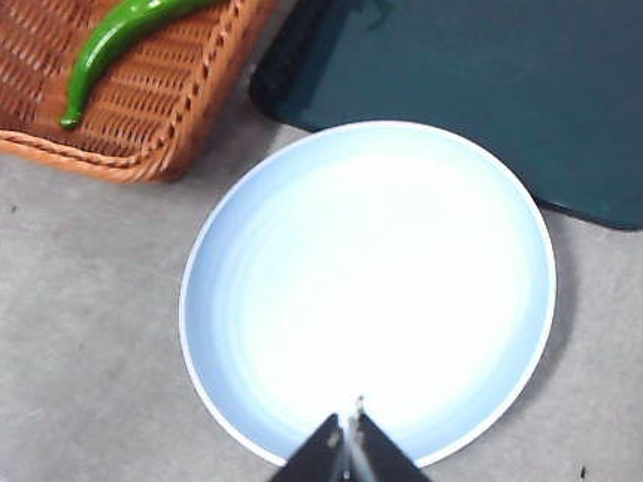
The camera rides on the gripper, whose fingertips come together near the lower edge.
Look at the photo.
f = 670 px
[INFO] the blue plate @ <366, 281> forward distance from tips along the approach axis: 251 mm
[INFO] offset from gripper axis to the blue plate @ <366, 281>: Right by 10 mm / down by 54 mm
